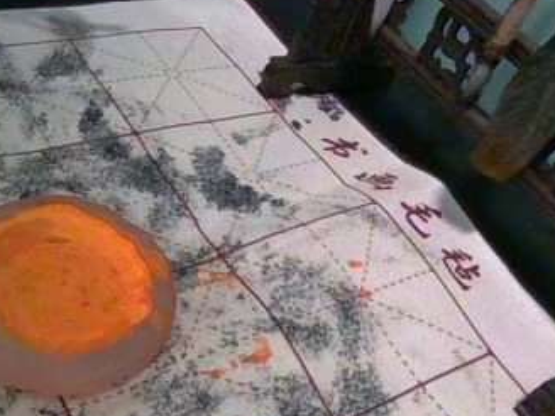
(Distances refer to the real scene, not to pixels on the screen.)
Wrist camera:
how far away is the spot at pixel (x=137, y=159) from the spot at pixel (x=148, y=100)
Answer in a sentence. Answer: It comes to 5.6 cm.
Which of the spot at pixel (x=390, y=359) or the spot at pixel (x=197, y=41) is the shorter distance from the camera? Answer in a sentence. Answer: That would be the spot at pixel (x=390, y=359).
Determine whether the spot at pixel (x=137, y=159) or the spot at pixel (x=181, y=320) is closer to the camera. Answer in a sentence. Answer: It's the spot at pixel (x=181, y=320).
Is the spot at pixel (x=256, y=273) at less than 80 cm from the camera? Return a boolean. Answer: True
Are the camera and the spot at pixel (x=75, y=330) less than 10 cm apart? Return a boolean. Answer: False
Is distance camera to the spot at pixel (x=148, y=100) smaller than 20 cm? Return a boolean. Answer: False
